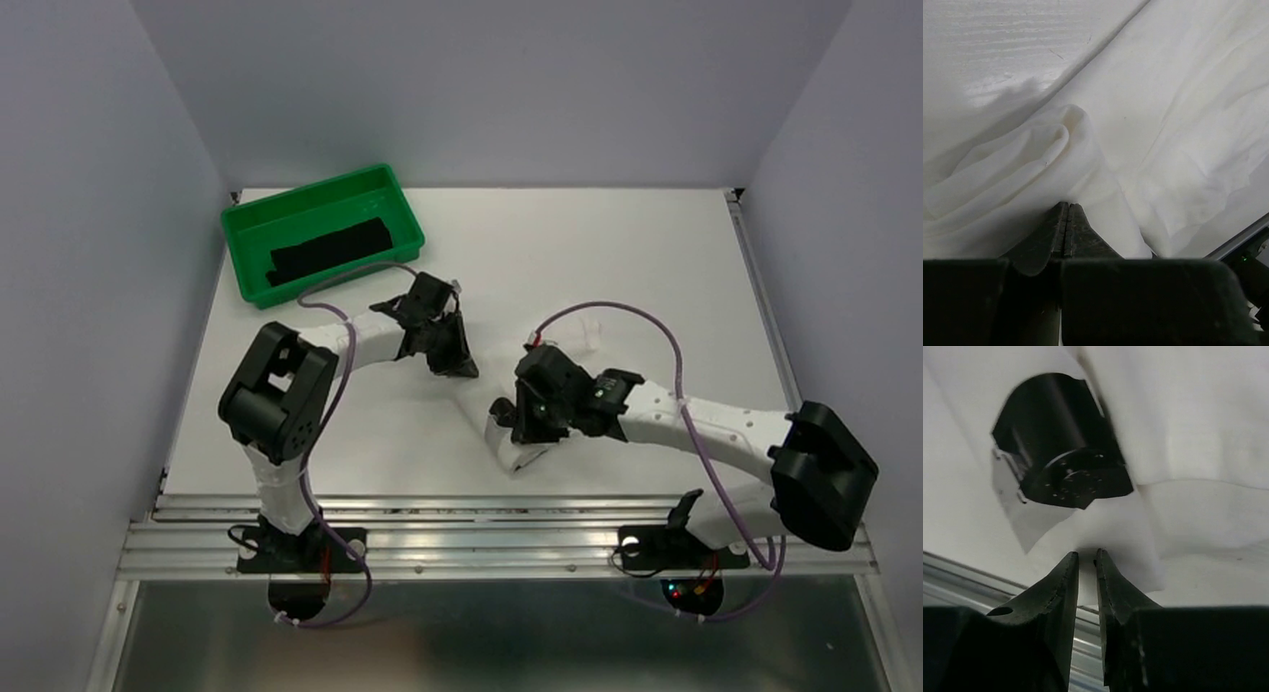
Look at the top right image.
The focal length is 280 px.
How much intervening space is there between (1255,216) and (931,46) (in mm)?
467

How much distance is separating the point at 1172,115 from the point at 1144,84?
0.125ft

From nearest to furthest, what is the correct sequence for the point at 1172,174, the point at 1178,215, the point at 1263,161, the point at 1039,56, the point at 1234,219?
the point at 1039,56 → the point at 1172,174 → the point at 1178,215 → the point at 1263,161 → the point at 1234,219

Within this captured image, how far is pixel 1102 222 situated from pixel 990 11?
12.3 centimetres

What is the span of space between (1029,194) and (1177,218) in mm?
166

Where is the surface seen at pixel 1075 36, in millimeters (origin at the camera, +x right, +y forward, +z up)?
(-9, 124, 60)

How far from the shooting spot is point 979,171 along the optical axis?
0.402ft

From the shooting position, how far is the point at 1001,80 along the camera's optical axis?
0.114m

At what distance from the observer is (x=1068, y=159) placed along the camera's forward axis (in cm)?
13.8

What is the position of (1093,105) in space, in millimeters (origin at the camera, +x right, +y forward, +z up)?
(-1, 146, 35)

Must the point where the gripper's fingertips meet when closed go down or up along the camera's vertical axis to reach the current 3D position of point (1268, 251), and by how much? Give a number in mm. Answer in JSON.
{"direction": "down", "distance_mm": 148}

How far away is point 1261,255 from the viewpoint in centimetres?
58.0

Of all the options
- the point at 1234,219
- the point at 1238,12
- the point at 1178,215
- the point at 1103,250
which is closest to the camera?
the point at 1103,250

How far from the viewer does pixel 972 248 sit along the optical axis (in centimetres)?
13.1

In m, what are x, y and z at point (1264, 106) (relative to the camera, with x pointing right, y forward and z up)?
(0.147, 0.254, 0.058)

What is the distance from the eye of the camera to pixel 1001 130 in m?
0.124

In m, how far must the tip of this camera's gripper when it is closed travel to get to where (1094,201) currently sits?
0.021

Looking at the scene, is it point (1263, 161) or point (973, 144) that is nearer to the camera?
point (973, 144)

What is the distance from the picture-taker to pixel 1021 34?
11.0cm

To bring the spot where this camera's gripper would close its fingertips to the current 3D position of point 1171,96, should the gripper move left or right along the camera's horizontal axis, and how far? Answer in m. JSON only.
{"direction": "right", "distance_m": 0.061}

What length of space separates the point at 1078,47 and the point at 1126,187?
100 millimetres

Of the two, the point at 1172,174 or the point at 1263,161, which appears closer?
the point at 1172,174

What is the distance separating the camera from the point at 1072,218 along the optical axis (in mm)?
115

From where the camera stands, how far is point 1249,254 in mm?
472

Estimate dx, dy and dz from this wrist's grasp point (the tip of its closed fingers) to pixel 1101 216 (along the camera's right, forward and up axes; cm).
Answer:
(1.8, 2.4, -0.8)

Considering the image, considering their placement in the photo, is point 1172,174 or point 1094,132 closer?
point 1094,132

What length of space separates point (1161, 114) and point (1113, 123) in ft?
0.128
